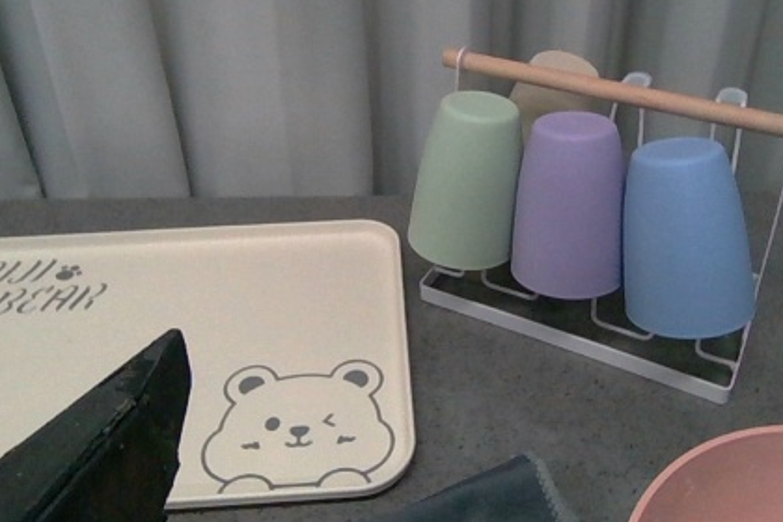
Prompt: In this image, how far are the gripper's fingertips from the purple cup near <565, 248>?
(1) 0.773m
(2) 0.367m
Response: (2)

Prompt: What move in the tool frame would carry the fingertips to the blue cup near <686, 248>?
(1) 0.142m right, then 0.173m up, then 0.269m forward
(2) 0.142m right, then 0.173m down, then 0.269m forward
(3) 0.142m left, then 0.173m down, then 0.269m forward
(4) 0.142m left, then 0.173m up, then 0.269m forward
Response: (2)

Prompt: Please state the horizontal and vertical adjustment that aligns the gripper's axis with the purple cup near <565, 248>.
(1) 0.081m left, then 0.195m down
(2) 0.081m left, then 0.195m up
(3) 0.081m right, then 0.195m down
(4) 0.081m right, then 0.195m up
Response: (3)

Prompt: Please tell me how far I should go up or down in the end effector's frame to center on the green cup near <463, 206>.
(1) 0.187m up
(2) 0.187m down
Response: (2)

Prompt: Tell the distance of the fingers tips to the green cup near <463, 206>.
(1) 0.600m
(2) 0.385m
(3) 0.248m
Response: (2)

